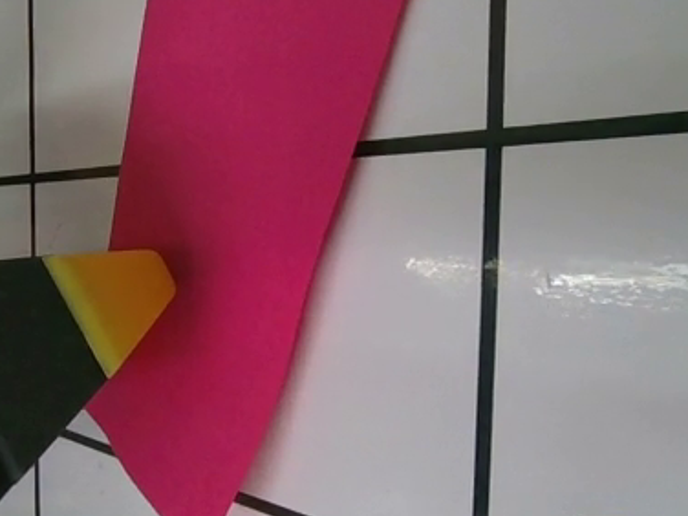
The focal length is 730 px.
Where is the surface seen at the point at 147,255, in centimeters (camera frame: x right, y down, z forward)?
(-5.9, -0.1, 21.2)

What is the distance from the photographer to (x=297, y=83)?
195 mm

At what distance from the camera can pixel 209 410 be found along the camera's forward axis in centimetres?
21.7

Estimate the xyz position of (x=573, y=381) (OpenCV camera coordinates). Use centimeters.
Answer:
(4.6, 2.5, 15.0)

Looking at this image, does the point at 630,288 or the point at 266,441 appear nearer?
the point at 630,288

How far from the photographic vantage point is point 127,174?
24.2 centimetres

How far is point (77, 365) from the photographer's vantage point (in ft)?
0.589

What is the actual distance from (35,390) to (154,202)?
0.081 m

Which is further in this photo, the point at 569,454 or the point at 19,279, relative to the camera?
the point at 19,279

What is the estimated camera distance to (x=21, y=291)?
0.174 metres

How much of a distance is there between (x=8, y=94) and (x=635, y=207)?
254 millimetres

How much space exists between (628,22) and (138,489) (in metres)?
0.203

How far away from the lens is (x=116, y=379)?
0.244 metres

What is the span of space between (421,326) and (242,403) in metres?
0.066

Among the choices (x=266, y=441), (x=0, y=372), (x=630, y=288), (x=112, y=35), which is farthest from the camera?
(x=112, y=35)

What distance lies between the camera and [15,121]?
29.1 cm

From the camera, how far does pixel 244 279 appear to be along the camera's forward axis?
20.8 cm

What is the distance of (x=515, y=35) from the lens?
0.517 feet

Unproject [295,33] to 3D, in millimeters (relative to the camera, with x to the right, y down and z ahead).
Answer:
(-13, -60, 195)

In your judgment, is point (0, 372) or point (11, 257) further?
point (11, 257)

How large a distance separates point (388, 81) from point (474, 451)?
8.9 cm

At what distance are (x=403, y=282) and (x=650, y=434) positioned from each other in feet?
0.205

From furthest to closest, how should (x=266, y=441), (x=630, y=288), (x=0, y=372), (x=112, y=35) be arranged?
1. (x=112, y=35)
2. (x=266, y=441)
3. (x=0, y=372)
4. (x=630, y=288)
